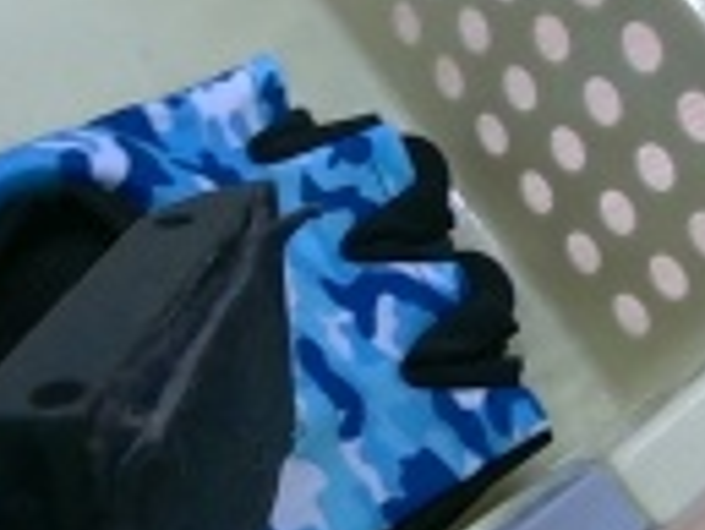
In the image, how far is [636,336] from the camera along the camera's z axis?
22.0 centimetres

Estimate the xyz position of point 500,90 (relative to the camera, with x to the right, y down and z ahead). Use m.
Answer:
(0.028, -0.033, 0.224)

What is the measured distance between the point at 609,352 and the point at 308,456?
0.068 meters

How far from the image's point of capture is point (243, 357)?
89 millimetres

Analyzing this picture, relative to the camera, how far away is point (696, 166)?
0.190 metres

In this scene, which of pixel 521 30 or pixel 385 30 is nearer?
pixel 521 30

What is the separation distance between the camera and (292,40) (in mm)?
260

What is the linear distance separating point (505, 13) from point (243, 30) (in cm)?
6.8

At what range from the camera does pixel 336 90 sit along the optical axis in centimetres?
25.6

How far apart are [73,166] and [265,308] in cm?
11.1

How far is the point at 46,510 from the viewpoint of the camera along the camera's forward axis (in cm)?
7.1

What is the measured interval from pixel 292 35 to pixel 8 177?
8.7 cm

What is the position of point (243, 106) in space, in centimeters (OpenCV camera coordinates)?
(-1.9, -2.9, 22.4)

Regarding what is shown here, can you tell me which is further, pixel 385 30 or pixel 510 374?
pixel 385 30

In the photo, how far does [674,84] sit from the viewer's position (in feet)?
0.610

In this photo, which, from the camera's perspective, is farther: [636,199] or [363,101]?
[363,101]

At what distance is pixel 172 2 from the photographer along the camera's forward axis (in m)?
0.258

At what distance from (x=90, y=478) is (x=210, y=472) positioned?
1.5 cm

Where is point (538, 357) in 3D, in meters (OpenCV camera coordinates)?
(0.037, 0.018, 0.236)

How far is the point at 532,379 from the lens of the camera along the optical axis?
233 mm

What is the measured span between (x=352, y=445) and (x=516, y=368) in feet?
0.108
